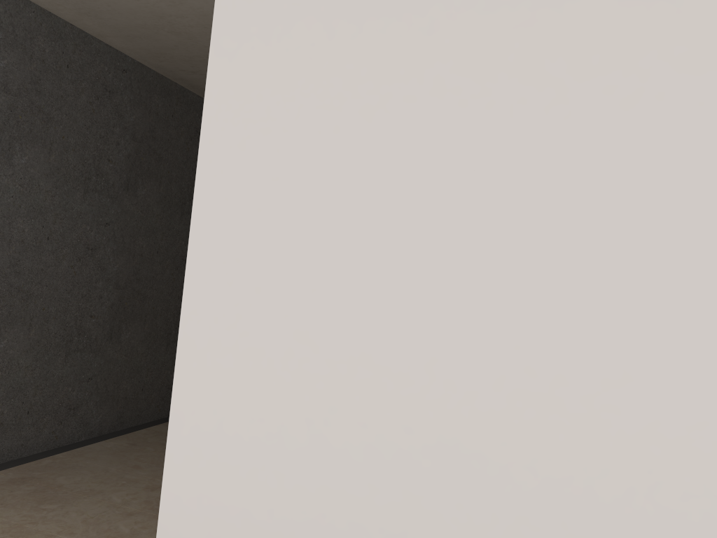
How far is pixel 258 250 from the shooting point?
67.6 inches

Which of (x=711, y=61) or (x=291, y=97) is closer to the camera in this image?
(x=711, y=61)

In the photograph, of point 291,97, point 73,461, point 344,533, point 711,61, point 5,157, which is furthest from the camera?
point 73,461

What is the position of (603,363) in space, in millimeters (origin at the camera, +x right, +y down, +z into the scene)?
(560, 217, 1417)

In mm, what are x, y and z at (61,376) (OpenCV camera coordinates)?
(-1795, 650, 3758)

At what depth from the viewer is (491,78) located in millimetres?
1535

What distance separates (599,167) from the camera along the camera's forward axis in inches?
56.8

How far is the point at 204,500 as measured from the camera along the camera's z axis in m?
1.73

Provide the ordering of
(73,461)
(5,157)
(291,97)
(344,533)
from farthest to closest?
(73,461), (5,157), (291,97), (344,533)

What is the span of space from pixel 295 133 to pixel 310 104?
9 cm

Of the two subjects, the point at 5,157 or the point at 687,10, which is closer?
the point at 687,10

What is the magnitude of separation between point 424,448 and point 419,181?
669 millimetres

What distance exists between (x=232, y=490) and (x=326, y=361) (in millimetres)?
453

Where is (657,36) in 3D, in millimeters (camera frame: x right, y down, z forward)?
(684, -530, 1418)

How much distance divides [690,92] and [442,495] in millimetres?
1097

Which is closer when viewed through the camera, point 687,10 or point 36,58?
point 687,10

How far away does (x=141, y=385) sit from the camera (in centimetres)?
447

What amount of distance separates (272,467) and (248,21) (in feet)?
4.08

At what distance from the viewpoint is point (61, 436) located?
379 cm

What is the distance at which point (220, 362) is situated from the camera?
174cm

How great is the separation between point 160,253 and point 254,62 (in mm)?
3054

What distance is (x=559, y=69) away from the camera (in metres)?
1.48

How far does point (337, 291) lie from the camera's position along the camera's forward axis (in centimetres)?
164
